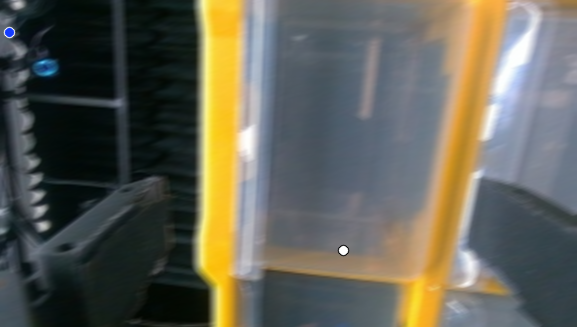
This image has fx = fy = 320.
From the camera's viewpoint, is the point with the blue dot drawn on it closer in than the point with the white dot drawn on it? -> No.
